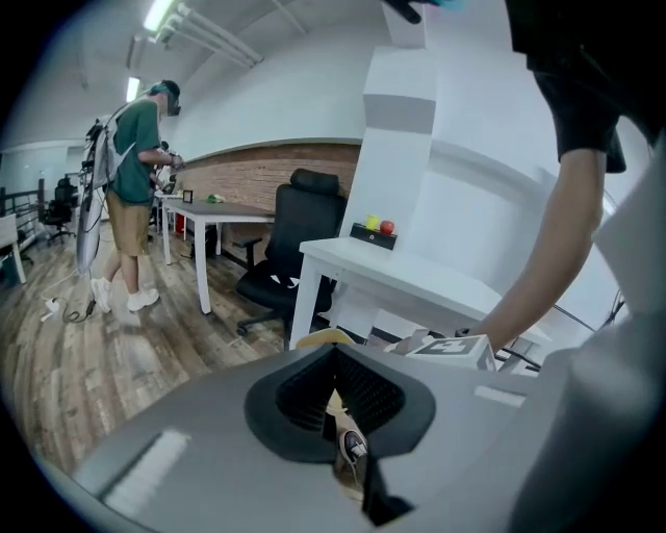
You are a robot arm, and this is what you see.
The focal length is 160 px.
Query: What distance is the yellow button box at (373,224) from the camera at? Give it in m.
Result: 0.869
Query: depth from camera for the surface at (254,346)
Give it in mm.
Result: 901
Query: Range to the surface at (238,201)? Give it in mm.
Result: 1701
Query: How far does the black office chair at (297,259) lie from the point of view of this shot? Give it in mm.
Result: 1124
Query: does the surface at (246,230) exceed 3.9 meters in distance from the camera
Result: No
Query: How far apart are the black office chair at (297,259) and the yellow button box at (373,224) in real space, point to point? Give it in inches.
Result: 23.0
